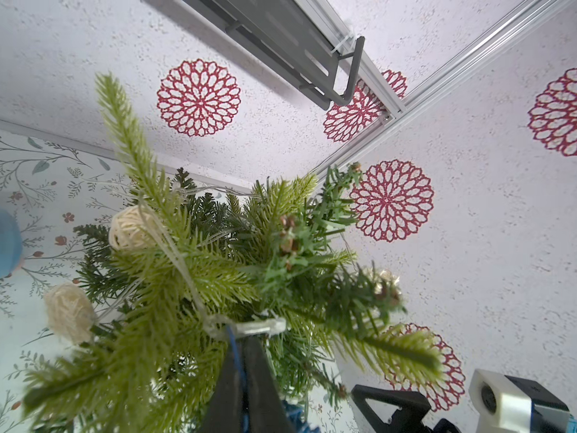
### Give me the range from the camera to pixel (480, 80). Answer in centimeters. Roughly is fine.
61 cm

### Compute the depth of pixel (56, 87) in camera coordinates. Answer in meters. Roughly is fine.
0.35 m

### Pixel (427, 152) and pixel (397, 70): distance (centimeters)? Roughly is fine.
20 cm

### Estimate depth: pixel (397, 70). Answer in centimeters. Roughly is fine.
59 cm

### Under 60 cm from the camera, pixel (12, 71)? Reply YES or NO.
YES

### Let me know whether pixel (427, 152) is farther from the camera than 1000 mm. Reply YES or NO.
NO

